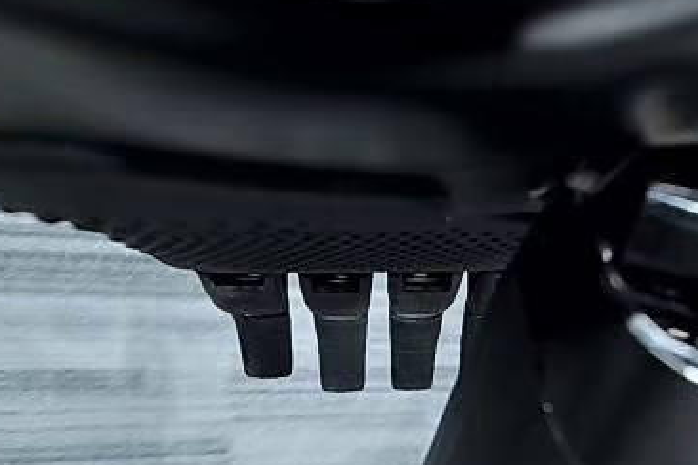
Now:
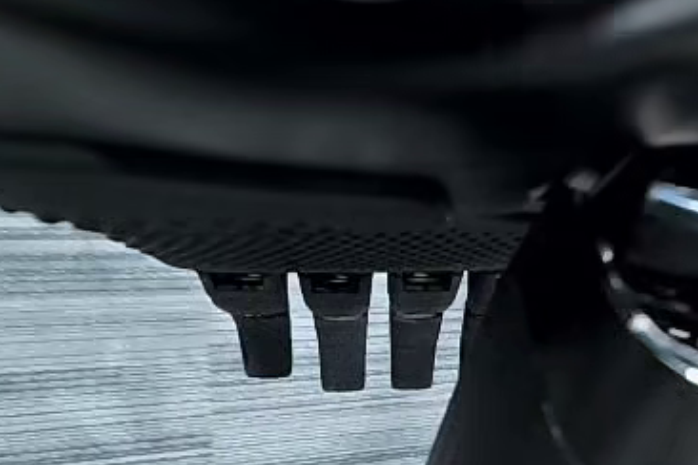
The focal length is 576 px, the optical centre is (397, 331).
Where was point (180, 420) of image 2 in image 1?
[199, 425]
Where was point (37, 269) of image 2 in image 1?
[67, 268]
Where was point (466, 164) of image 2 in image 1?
on the gripper
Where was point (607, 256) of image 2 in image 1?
on the gripper
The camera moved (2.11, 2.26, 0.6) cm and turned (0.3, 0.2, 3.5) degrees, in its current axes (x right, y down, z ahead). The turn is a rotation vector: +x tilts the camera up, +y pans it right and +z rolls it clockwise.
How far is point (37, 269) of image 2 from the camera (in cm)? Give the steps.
Match in image 1: (67, 268)
Lens distortion: small
Corrected for the turn = (67, 268) rotated by (-0.3, -0.2, -3.5) degrees = (61, 291)
Parallax in x = 61 - 37 = 24 px
Pixels from centre = 61 - 397 = -336 px
Depth = (focal length * move right - pixels from centre * move ahead) / parallax = (576 * 2.11 - (-336) * 0.6) / 24 = (1215.36 - (-201.6)) / 24 = 1416.96 / 24 = 59.0 cm
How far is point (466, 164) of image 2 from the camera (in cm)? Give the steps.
Match in image 1: it moves with the camera, so can't triangulate
Estimated depth ≈ 6.4 cm
